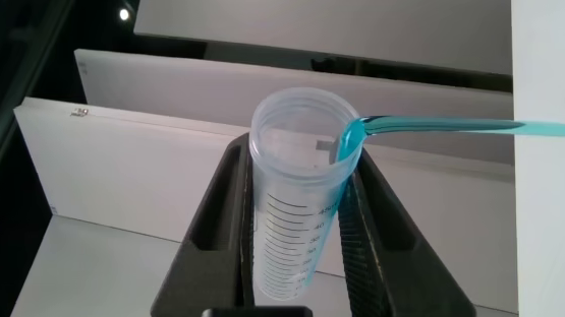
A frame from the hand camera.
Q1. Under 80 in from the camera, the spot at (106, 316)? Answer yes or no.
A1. yes

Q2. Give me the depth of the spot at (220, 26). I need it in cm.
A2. 143.7 cm

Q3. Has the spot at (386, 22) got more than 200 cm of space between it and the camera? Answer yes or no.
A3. no

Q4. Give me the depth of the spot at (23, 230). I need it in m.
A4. 2.234 m

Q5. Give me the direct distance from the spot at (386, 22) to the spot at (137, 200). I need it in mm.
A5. 1186 mm

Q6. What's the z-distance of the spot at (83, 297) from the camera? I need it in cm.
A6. 103.0 cm

